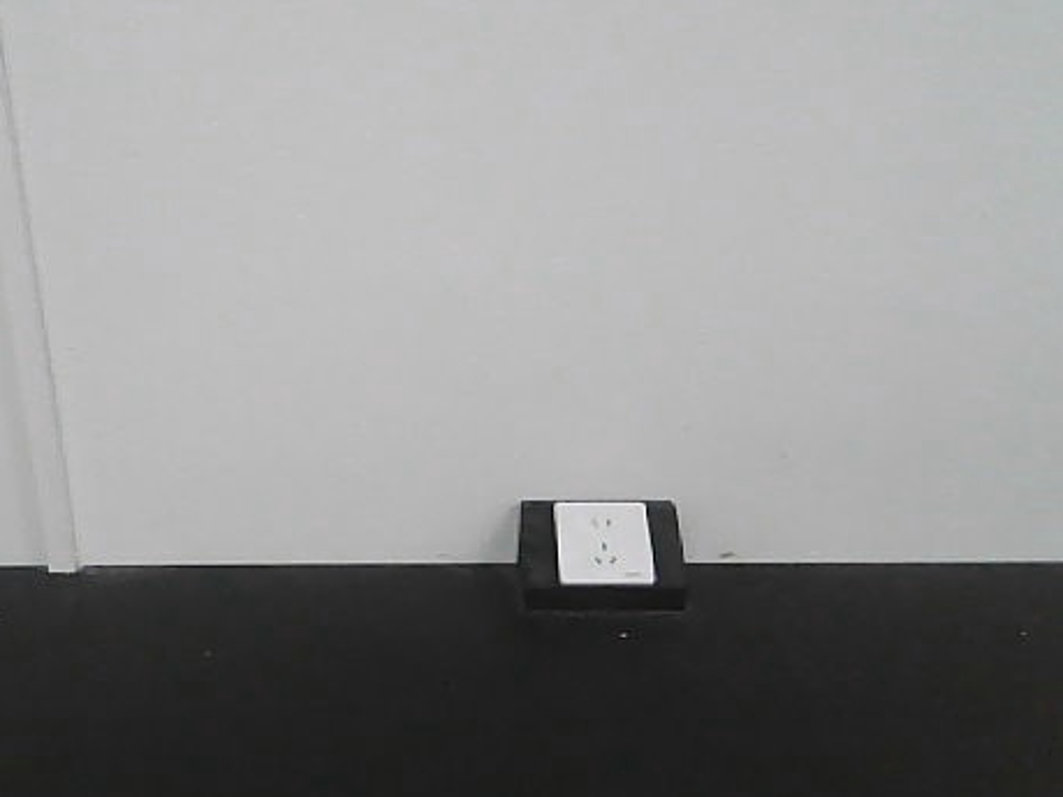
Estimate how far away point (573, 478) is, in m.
1.07
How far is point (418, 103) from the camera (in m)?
0.93
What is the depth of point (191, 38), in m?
0.91
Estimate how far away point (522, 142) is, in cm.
94.4
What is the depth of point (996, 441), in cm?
106.2
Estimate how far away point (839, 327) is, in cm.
102.0
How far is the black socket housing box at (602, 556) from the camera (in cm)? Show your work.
Actual span: about 10.8 cm
Edge pixels: (602, 499), (602, 612)
Span in the image = 612 - 499 = 113 px
Focal length: about 1140 px
Distance = focal length * actual span / span in the image = 1140 * 10.8 / 113 = 109.0 cm
